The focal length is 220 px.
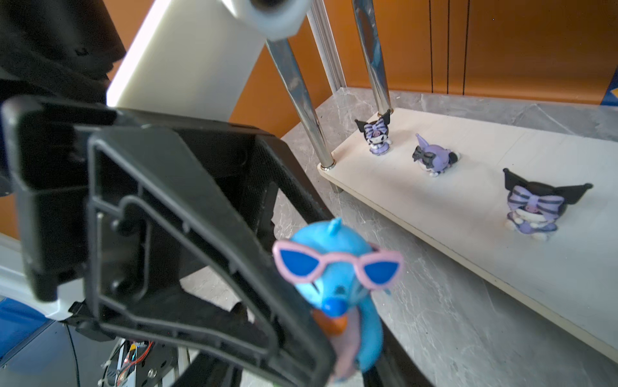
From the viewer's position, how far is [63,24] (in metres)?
0.096

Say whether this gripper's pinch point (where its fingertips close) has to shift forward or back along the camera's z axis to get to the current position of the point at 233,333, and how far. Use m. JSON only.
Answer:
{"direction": "back", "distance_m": 0.033}

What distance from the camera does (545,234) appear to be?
0.637 ft

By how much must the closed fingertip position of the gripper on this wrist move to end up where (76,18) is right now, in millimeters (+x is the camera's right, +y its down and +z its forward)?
(-102, -123, 5)

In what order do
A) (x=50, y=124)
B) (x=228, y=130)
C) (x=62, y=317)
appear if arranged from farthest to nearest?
(x=62, y=317), (x=228, y=130), (x=50, y=124)

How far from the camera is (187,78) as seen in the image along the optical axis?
0.086m

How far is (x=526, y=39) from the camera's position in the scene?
37.2 cm

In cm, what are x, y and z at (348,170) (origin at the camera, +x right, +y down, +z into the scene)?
(8.0, -2.7, 37.4)

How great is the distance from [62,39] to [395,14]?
2.035 ft

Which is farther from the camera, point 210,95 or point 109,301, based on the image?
point 210,95

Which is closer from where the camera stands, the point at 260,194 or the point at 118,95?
the point at 118,95

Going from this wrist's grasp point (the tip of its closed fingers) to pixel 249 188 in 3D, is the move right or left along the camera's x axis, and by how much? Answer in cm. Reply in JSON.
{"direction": "left", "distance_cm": 2.6}

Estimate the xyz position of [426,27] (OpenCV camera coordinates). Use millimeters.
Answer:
(277, -331, 480)

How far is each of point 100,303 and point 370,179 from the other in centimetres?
32.2

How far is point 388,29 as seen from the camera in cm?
54.9

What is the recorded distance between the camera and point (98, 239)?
63mm

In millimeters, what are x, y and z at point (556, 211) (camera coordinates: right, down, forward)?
(203, 18, 172)

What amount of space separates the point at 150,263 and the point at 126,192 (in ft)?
0.078

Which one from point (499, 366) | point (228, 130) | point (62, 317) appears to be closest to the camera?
point (228, 130)

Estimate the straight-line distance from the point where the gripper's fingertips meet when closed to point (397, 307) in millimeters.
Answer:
232

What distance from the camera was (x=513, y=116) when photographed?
38.2cm

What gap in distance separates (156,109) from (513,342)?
0.339 metres

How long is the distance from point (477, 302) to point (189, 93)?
327mm

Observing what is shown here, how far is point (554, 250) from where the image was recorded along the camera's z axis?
7.56 inches

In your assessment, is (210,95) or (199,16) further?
(210,95)

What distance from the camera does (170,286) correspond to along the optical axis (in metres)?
0.080

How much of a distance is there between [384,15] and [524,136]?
17.05 inches
